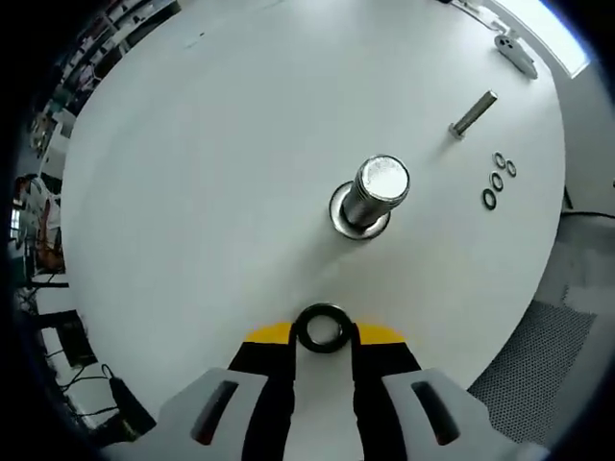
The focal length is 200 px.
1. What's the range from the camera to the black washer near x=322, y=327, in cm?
12.4 centimeters
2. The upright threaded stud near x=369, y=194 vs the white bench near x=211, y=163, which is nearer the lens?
the upright threaded stud
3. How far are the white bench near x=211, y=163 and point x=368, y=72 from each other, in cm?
16.3 centimeters
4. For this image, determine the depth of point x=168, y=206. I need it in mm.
135 millimeters
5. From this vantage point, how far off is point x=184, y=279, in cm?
12.9 centimeters
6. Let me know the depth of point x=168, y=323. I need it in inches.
4.9 inches
